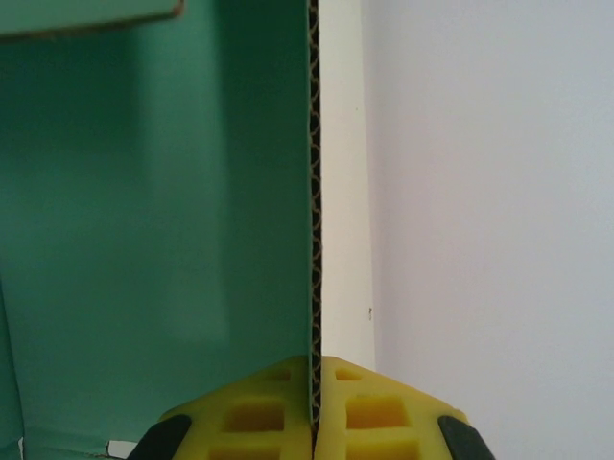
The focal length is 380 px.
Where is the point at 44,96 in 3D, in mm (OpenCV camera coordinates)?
(-94, -48, 133)

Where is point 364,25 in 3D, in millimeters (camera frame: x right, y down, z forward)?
(68, -249, 454)

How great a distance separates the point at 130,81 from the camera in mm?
125

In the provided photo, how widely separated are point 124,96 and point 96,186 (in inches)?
1.35

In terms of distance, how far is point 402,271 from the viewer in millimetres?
559

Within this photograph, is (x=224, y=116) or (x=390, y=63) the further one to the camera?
(x=390, y=63)

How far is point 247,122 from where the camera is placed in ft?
0.382

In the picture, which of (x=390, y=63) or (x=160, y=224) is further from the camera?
(x=390, y=63)

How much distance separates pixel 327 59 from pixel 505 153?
258 millimetres

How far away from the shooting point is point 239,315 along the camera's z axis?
0.130m

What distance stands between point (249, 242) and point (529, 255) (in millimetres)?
459

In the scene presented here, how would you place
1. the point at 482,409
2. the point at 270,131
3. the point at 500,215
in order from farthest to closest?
the point at 482,409 → the point at 500,215 → the point at 270,131

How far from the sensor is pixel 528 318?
1.614ft

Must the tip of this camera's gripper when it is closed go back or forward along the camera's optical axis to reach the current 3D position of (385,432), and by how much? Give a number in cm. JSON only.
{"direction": "back", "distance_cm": 3.4}

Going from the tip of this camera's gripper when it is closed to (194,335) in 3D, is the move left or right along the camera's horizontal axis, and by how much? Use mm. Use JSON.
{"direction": "left", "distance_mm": 43}

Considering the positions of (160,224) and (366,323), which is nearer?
(160,224)

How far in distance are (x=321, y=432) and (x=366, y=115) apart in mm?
470

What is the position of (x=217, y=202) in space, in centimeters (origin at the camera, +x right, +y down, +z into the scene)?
(-3.1, -0.9, 12.7)

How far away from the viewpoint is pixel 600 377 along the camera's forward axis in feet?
1.535

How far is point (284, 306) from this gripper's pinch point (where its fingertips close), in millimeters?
32

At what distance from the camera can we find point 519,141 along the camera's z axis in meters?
0.447

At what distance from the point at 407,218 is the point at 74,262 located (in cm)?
45.5

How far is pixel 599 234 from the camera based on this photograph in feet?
1.417

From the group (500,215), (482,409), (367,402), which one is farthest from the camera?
(482,409)

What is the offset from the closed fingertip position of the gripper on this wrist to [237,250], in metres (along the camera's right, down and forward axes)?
(-0.025, -0.028, 0.034)

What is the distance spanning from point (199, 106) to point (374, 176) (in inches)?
16.34

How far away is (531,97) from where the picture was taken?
0.430m
